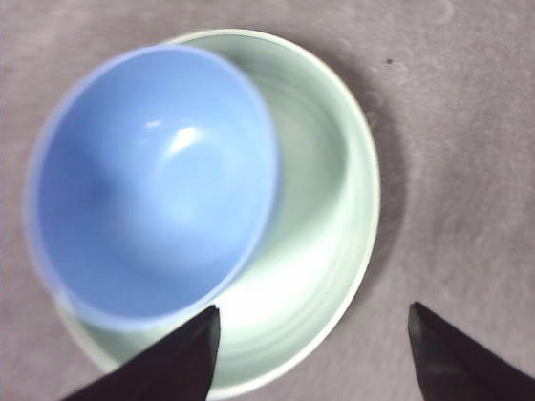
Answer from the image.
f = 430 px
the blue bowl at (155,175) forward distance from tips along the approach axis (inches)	6.2
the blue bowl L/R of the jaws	left
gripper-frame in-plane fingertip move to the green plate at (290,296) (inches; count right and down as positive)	(-0.5, 2.1)
